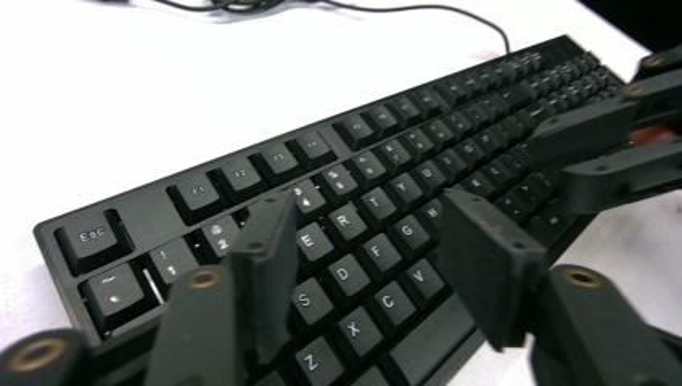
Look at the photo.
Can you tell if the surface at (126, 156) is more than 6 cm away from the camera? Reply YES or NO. YES
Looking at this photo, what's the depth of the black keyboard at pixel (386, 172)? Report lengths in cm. 17.2 cm
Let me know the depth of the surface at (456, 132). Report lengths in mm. 206 mm
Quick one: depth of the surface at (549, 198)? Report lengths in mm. 205 mm
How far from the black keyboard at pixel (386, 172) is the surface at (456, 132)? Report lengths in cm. 6.2 cm
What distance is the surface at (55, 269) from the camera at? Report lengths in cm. 11.4 cm
